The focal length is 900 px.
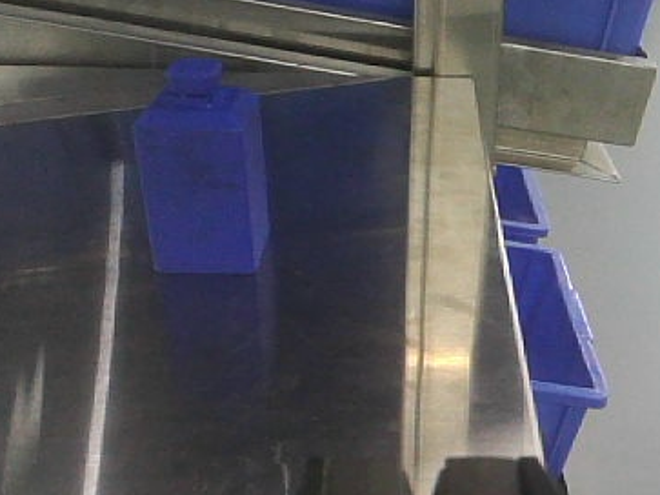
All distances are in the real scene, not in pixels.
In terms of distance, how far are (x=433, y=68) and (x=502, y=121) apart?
0.302ft

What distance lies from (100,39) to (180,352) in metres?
0.40

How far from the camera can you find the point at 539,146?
0.74m

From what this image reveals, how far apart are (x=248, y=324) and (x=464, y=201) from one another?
156mm

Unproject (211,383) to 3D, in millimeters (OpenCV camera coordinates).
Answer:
(-43, 50, 336)

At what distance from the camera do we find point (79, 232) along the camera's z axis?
1.465 feet

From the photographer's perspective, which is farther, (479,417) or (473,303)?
(473,303)

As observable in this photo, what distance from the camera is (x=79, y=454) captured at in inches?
11.92

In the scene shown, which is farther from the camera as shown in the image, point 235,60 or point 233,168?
point 235,60

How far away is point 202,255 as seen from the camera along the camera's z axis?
1.332 ft

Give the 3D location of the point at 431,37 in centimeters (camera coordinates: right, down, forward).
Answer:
(7.3, -15.1, 64.8)

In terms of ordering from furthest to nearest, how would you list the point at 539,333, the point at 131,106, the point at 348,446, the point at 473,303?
1. the point at 539,333
2. the point at 131,106
3. the point at 473,303
4. the point at 348,446

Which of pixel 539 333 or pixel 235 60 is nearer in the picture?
pixel 235 60

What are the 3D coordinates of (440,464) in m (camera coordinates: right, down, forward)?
(0.036, 0.071, 0.290)

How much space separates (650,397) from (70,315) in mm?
1291

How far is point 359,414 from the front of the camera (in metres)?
0.32

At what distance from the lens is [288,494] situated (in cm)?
28.5

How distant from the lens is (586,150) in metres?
0.76

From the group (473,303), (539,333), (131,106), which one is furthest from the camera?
(539,333)

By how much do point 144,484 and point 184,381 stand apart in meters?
0.06

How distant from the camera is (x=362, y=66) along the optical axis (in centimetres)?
69.3

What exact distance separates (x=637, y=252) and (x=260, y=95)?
147.2 centimetres

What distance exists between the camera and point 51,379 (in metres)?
0.34
